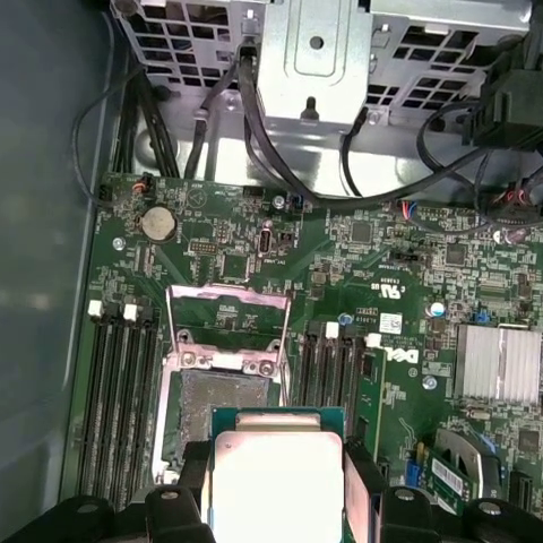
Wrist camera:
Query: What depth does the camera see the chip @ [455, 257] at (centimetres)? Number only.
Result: 27
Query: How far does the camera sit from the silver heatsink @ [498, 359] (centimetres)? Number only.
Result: 26
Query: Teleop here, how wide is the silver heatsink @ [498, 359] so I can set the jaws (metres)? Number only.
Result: 0.05
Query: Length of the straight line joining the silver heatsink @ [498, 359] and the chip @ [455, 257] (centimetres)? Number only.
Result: 6
